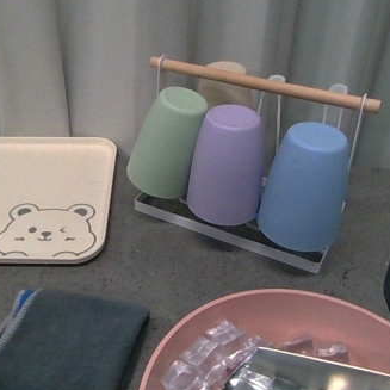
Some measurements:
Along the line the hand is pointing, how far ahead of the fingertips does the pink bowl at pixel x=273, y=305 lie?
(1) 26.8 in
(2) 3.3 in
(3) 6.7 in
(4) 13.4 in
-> (3) 6.7 in
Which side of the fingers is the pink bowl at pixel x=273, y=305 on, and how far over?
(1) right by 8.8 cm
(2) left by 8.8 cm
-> (1) right by 8.8 cm
